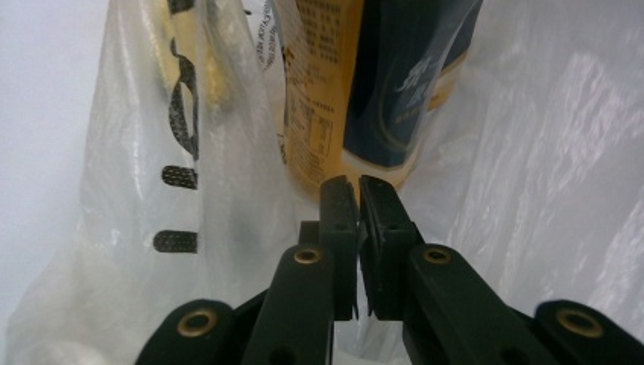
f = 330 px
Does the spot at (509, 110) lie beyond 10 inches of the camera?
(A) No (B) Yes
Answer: A
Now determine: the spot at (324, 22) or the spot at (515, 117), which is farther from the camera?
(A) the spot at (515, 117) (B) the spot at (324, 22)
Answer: A
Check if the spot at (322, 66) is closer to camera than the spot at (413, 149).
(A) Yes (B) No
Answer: A
